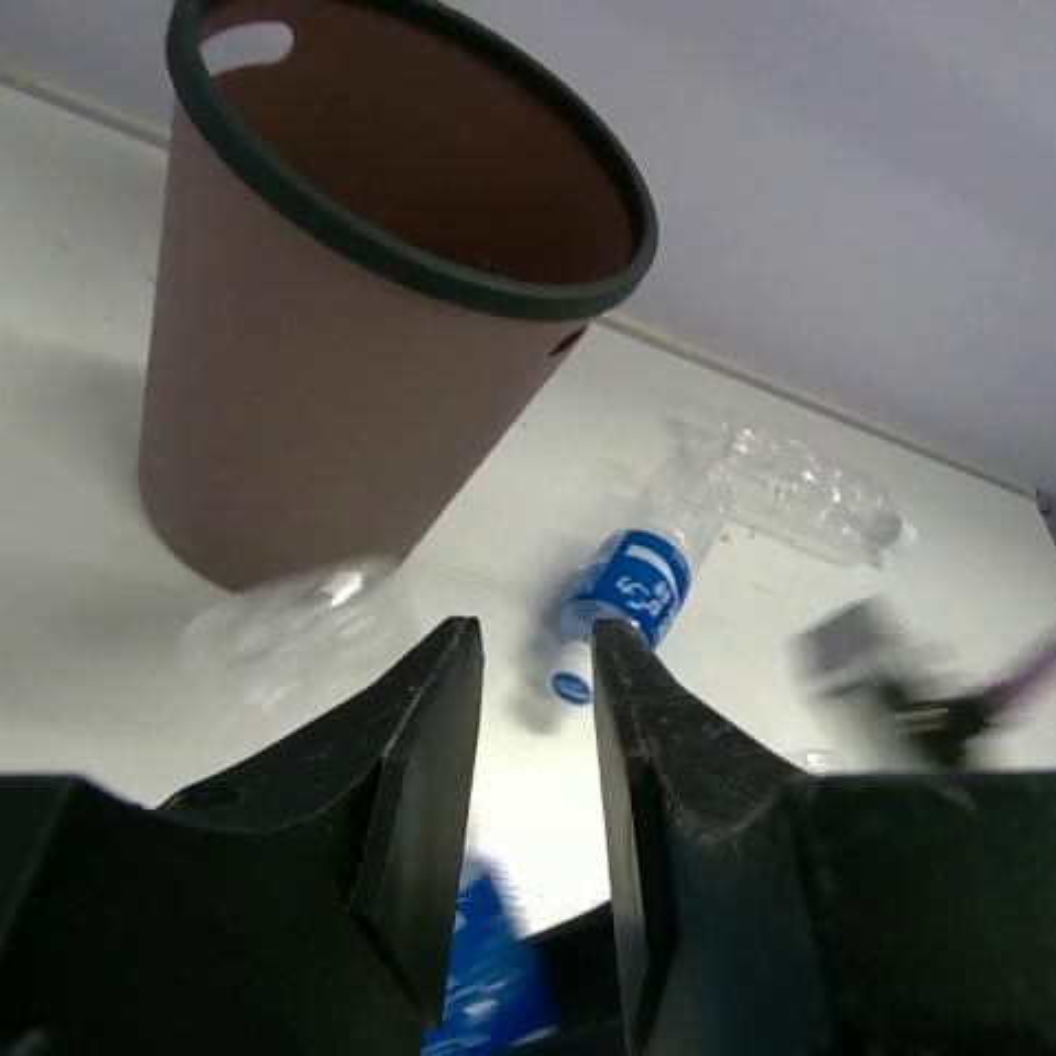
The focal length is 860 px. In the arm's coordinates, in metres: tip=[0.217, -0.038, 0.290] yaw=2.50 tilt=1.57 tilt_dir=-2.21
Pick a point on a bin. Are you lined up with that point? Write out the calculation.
Bin: at (298, 375)
Spot straight below the gripper: (230, 977)
Offset right in the picture ≈ -0.045 m (measured parallel to the ground, though from here the point appears right of the landing spot)
Offset up in the picture ≈ 0.167 m
Picture right, in the arm's axes = (cos(yaw), sin(yaw)) = (cos(2.50), sin(2.50)) = (-0.801, 0.598)
Picture up, in the arm's axes = (-sin(yaw), cos(yaw)) = (-0.598, -0.801)
Move = offset right · picture right + offset up · picture up = -0.045 · (-0.801, 0.598) + 0.167 · (-0.598, -0.801) = (-0.064, -0.161) m
Target = tip + move = (0.217, -0.038) + (-0.064, -0.161) = (0.153, -0.199) m
Distance to move = √((-0.064)² + (-0.161)²) = 0.173 m
Lined up (within 0.02 m)? 0.173 ≥ 0.02, so no
